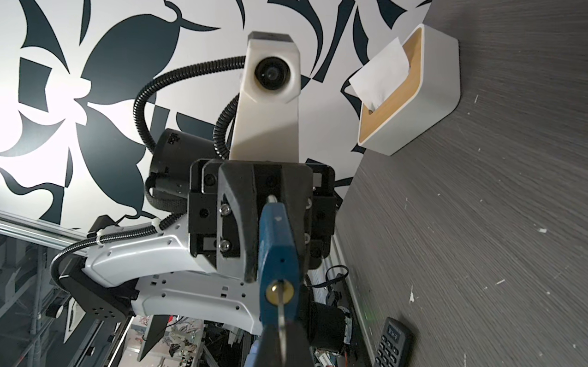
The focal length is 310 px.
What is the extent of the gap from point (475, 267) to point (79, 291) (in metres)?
0.464

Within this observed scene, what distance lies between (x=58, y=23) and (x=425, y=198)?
2.403ft

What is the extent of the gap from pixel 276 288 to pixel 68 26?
0.722m

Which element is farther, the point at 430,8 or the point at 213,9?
the point at 213,9

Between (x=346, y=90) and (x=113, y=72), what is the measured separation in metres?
0.500

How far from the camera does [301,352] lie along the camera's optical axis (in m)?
0.081

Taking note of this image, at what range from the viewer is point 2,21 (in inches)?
22.32

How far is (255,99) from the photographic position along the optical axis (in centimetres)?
18.9

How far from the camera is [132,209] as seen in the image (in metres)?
0.763

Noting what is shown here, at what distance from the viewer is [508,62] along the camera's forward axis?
35.1 centimetres

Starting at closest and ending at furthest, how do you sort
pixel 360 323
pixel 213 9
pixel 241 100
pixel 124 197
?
pixel 241 100 → pixel 360 323 → pixel 213 9 → pixel 124 197

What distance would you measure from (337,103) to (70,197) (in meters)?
0.670

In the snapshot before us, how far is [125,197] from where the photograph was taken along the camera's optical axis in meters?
0.748

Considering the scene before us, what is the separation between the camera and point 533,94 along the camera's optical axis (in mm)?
312

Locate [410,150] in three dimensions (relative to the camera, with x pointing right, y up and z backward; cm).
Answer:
(18.4, 5.0, -50.0)

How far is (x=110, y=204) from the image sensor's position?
75.3cm

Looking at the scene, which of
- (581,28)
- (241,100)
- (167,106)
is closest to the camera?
(241,100)

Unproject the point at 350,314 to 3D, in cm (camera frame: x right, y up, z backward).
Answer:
(9.0, -20.0, -52.7)

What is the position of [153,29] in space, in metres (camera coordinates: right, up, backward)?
(-0.285, 0.293, -0.598)

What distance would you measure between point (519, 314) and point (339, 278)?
0.317 m

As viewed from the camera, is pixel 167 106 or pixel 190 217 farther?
pixel 167 106

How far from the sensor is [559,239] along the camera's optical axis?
0.258m

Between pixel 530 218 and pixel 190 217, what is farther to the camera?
pixel 530 218
